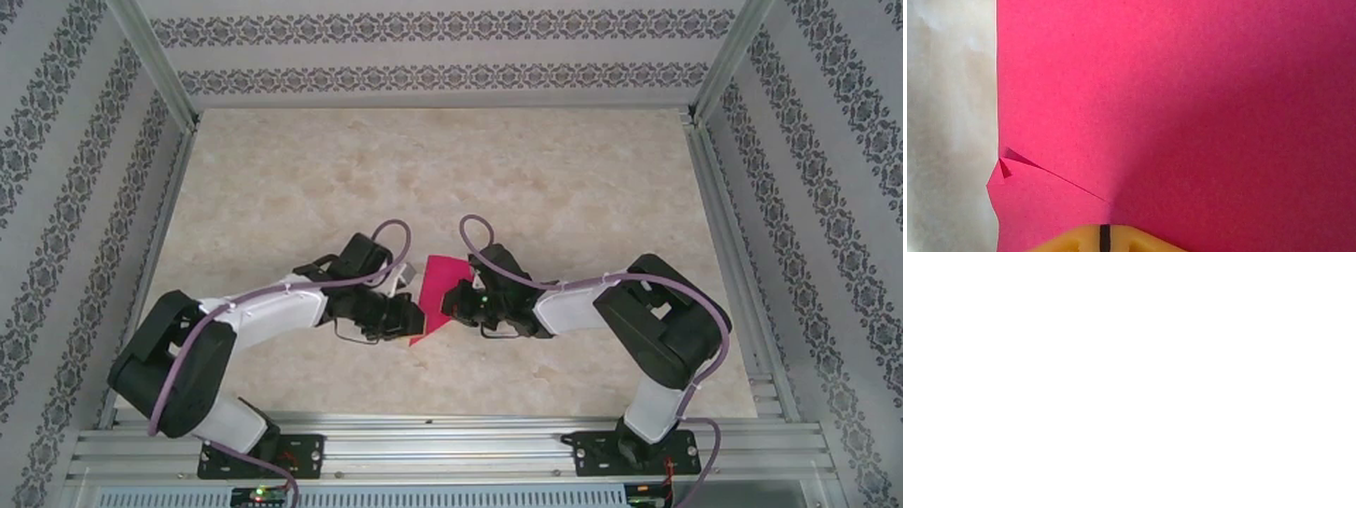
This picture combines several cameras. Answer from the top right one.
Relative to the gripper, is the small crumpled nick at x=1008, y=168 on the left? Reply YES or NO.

YES

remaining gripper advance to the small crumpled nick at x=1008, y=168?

For the fingertips to be even with the small crumpled nick at x=1008, y=168, the arm must advance 3.2 centimetres.

